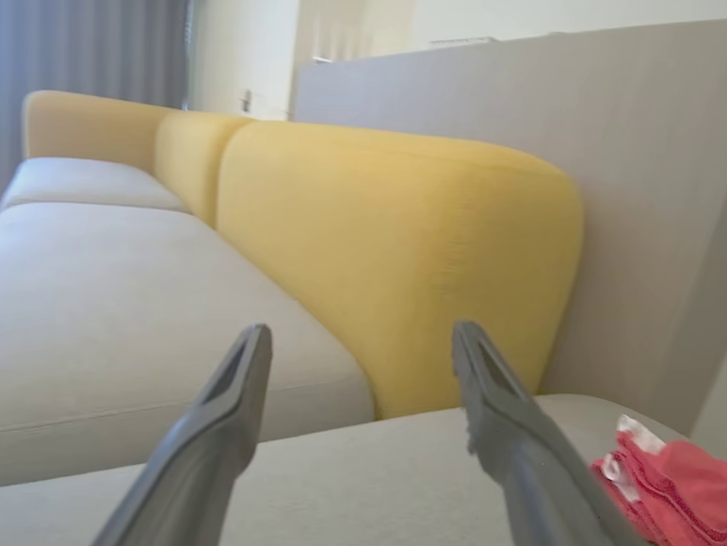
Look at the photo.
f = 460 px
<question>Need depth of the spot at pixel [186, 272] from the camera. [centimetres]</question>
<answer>Somewhere near 87.3 cm.</answer>
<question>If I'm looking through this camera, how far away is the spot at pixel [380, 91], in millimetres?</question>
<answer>Looks like 1297 mm.</answer>
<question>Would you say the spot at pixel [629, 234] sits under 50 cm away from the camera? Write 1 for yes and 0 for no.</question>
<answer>0</answer>
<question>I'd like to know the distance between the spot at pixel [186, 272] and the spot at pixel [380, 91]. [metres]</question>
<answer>Somewhere around 0.759 m.</answer>
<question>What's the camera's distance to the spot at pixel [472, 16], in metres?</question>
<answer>Close to 1.357 m.</answer>
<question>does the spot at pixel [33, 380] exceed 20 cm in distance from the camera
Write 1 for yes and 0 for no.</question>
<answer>1</answer>
